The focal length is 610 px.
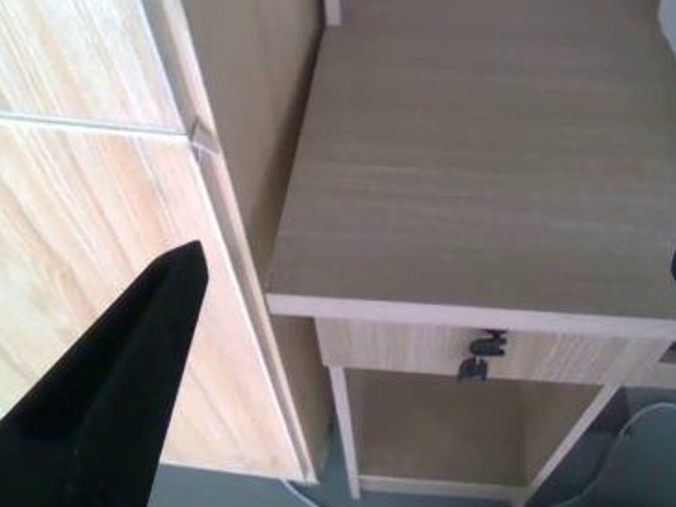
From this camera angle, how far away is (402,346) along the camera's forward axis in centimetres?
51.7

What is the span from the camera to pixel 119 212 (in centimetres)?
46.2

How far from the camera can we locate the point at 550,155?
52.3 cm

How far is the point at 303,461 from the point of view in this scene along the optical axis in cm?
94.0

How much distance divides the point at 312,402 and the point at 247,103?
50.9cm

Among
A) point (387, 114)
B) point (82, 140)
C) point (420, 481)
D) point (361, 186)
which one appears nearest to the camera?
point (82, 140)

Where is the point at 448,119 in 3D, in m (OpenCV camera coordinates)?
(0.100, -0.119, 0.554)

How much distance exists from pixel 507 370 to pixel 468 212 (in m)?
0.151

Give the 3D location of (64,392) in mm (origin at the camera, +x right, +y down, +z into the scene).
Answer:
(-39, 20, 90)

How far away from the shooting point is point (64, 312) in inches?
24.30

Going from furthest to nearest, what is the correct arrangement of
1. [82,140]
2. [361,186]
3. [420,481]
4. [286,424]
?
[420,481], [286,424], [361,186], [82,140]

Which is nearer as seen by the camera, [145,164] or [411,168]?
[145,164]

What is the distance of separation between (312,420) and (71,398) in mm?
823

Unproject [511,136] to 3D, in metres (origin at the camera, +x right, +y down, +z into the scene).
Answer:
(0.154, -0.103, 0.538)

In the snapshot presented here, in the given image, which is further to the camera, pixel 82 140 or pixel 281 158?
pixel 281 158

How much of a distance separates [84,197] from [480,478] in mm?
757

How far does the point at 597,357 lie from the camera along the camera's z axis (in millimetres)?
503

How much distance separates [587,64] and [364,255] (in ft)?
1.062

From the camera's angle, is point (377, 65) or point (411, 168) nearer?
point (411, 168)

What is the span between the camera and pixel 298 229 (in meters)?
0.483

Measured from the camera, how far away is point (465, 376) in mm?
502

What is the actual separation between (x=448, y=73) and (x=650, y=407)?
0.848m

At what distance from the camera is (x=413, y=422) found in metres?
1.002
